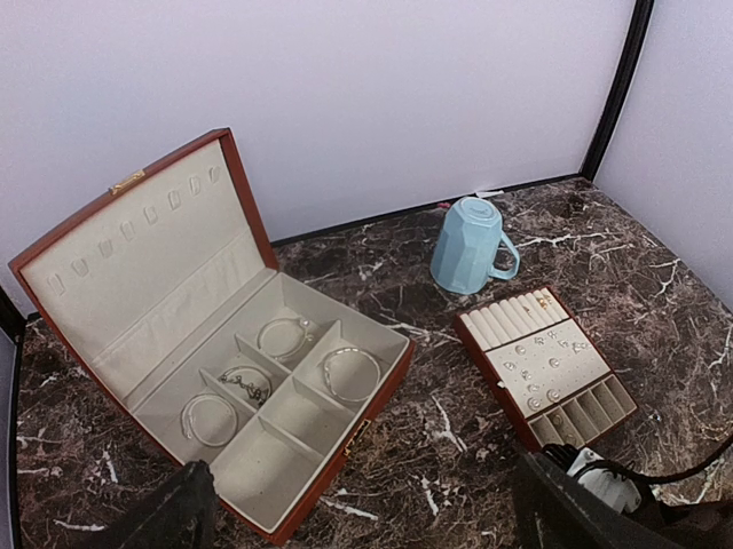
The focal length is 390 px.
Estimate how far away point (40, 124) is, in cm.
31.9
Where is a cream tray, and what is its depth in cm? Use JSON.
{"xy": [585, 411], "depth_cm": 36.5}
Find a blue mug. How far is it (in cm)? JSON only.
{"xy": [467, 241], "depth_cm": 45.4}
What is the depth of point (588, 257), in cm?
58.1
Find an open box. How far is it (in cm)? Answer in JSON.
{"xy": [138, 263], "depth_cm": 30.8}
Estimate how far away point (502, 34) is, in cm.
49.8
